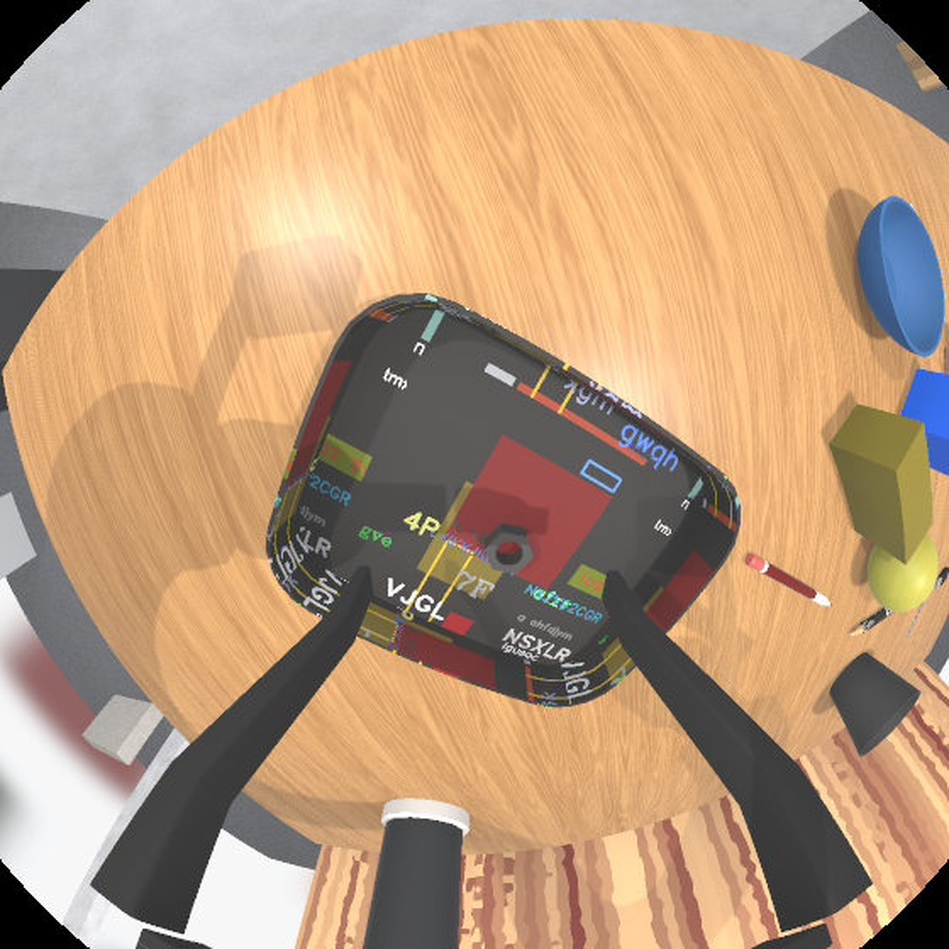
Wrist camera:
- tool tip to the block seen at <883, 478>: 21.5 centimeters.
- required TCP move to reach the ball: 28.5 centimeters to the right, 3.6 centimeters down, 1.3 centimeters forward.
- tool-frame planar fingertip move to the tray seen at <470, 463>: 0.8 centimeters to the left, 2.8 centimeters up.
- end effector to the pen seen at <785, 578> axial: 4.1 centimeters.
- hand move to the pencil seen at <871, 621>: 36.4 centimeters to the right, 11.5 centimeters down, 3.7 centimeters forward.
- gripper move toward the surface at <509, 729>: 1.8 centimeters to the right, 16.5 centimeters down, 4.5 centimeters forward.
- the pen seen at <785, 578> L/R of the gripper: Right.
